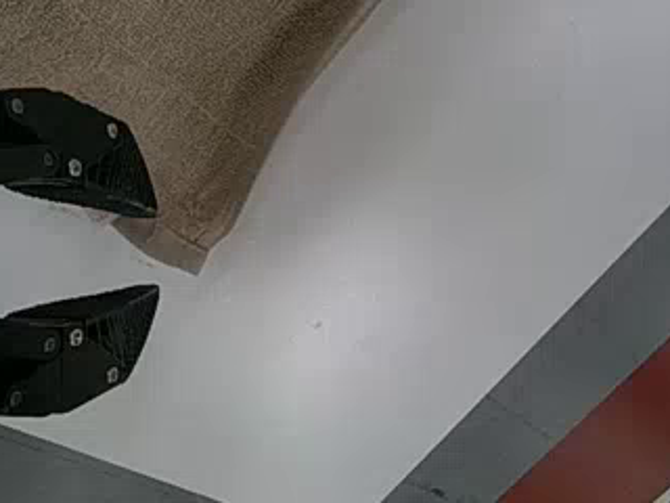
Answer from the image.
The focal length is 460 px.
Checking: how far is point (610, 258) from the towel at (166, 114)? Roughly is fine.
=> Close to 32cm.
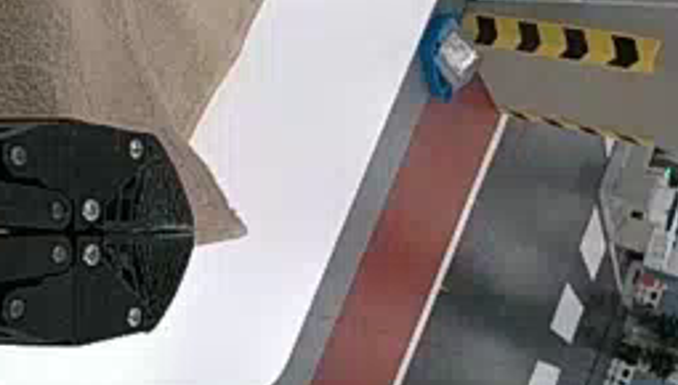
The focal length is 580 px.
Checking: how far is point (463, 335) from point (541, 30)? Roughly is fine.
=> Close to 218cm.
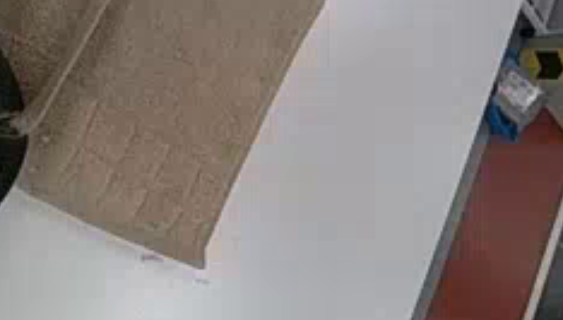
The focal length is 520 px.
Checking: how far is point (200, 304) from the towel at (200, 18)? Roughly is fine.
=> Close to 20cm.
